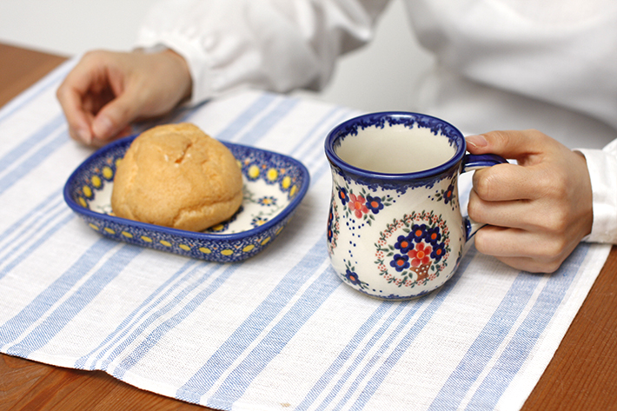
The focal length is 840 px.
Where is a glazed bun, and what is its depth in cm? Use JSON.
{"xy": [177, 179], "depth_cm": 52.4}
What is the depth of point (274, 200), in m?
0.573
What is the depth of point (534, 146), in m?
0.488
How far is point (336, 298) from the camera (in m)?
0.492
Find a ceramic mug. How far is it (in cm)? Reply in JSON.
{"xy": [398, 202], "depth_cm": 44.7}
